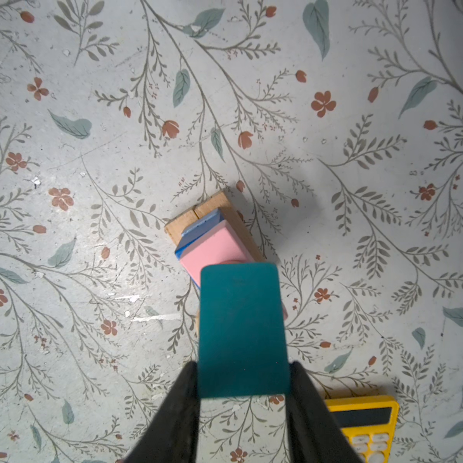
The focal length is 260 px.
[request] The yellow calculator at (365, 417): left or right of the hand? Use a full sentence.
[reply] To reach the yellow calculator at (365, 417), the hand has to go right.
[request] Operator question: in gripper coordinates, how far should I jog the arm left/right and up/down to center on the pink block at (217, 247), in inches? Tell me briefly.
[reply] Move 0.5 inches to the left and 0.8 inches up.
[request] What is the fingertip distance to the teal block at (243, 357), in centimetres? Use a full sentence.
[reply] The teal block at (243, 357) sits 1.5 centimetres from the gripper's fingertips.
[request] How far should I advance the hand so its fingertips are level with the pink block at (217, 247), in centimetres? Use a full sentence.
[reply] The remaining forward travel before the fingers are even with the pink block at (217, 247) is 5.1 centimetres.
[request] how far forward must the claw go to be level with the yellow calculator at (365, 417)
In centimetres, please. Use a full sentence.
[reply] Counting only the direction the gripper points, the yellow calculator at (365, 417) is ahead of the jaw tips by 7.8 centimetres.
